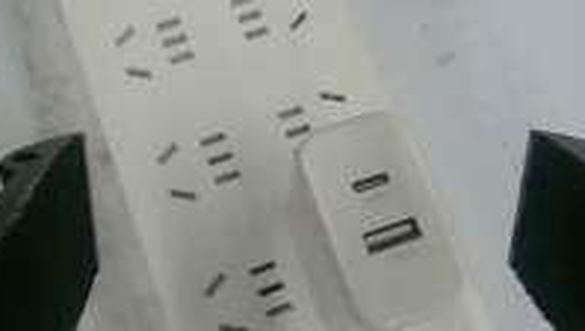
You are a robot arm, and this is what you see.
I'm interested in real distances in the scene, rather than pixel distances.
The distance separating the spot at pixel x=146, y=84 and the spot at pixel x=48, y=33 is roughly 6.1 cm.
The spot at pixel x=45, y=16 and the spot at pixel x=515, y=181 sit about 17.9 cm from each other.
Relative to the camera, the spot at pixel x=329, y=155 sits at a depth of 17.7 cm.
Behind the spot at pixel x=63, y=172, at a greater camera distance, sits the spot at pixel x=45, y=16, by 13.5 cm.
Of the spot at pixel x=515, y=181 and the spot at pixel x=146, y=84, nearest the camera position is the spot at pixel x=146, y=84.
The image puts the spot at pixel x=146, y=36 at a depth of 20.3 cm.
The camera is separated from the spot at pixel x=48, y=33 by 23.3 cm.
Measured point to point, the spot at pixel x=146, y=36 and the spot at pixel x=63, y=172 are 11.1 cm apart.
